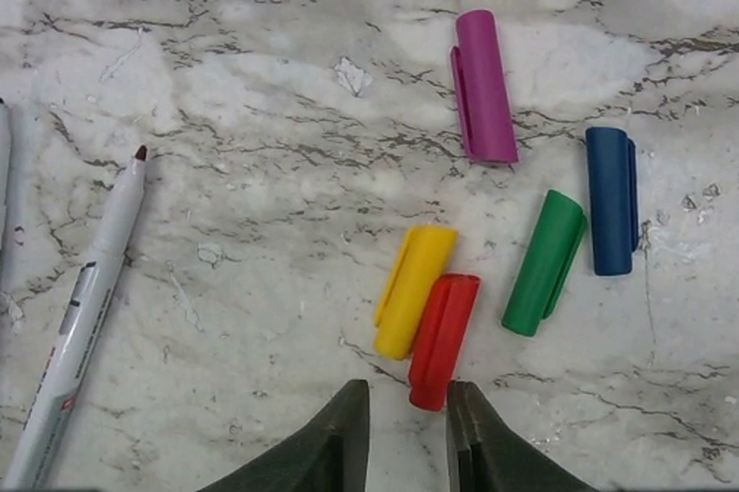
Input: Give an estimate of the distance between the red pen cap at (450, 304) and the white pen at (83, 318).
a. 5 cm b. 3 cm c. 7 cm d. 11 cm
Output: d.
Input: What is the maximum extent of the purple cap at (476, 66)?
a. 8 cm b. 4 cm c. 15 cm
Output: b.
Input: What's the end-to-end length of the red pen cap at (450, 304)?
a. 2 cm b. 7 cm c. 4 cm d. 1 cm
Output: c.
